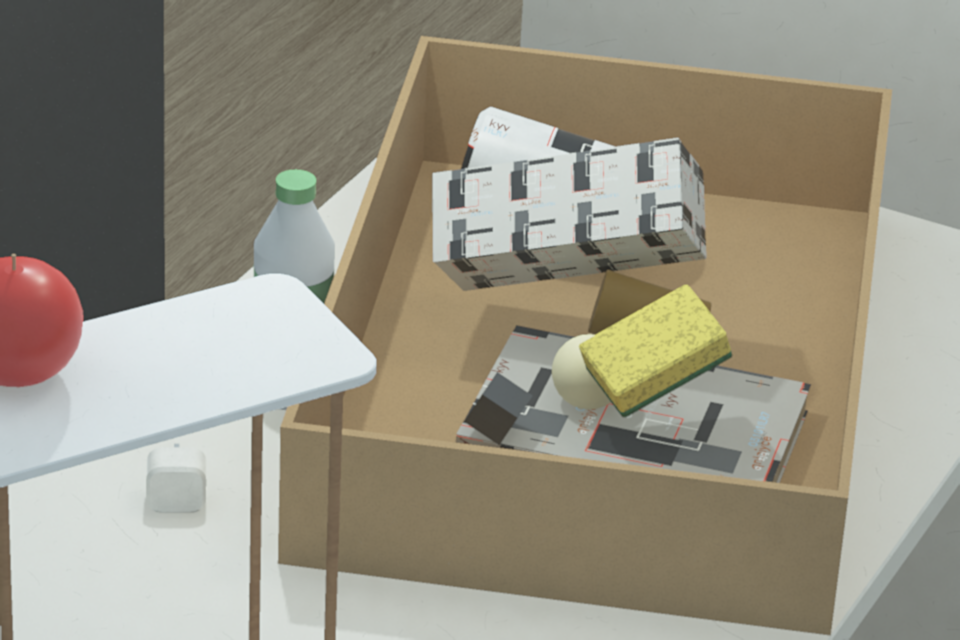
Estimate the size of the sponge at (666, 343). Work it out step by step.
Real span ~ 9.9 cm
Opposite edges: (597, 383), (713, 317)
Span in pixels = sqrt((713 - 597)**2 + (383 - 317)**2) = 133 px
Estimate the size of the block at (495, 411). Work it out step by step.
Real span ~ 4.5 cm
Opposite edges: (481, 433), (514, 383)
Span in pixels = sqrt((514 - 481)**2 + (433 - 383)**2) = 60 px
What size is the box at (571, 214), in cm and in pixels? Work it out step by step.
Real span ~ 21.0 cm
Opposite edges: (433, 233), (703, 197)
Span in pixels = sqrt((703 - 433)**2 + (233 - 197)**2) = 272 px
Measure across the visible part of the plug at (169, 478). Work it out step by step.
Real span ~ 4.3 cm
Opposite edges: (146, 478), (205, 478)
Span in pixels = 205 - 146 = 59 px
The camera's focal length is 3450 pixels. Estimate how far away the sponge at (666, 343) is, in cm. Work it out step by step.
Distance from the camera = focal length * real span / span in pixels = 3450 * 9.9 / 133 = 256.8 cm
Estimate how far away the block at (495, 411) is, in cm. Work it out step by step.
Distance from the camera = focal length * real span / span in pixels = 3450 * 4.5 / 60 = 258.8 cm
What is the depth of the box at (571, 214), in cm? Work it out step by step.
Distance from the camera = focal length * real span / span in pixels = 3450 * 21.0 / 272 = 266.4 cm
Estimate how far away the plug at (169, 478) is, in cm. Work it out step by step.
Distance from the camera = focal length * real span / span in pixels = 3450 * 4.3 / 59 = 251.4 cm
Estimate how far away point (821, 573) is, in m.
2.420
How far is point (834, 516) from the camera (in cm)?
239.3
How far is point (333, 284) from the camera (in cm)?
258.5
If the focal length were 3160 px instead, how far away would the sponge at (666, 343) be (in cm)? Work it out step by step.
Distance from the camera = focal length * real span / span in pixels = 3160 * 9.9 / 133 = 235.2 cm
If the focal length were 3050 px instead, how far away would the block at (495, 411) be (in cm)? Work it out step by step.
Distance from the camera = focal length * real span / span in pixels = 3050 * 4.5 / 60 = 228.8 cm
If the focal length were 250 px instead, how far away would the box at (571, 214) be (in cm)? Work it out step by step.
Distance from the camera = focal length * real span / span in pixels = 250 * 21.0 / 272 = 19.3 cm
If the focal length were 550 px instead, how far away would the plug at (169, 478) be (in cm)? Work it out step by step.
Distance from the camera = focal length * real span / span in pixels = 550 * 4.3 / 59 = 40.1 cm
